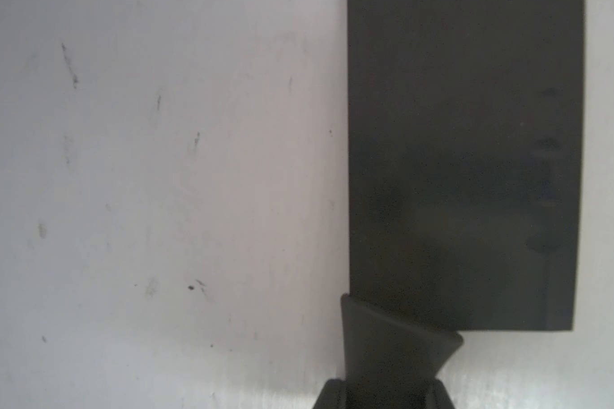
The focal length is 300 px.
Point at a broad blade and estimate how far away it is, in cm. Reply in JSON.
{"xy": [465, 138], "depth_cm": 9.2}
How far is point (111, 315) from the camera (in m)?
0.109
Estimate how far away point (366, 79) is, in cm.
9.4
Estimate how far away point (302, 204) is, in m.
0.101
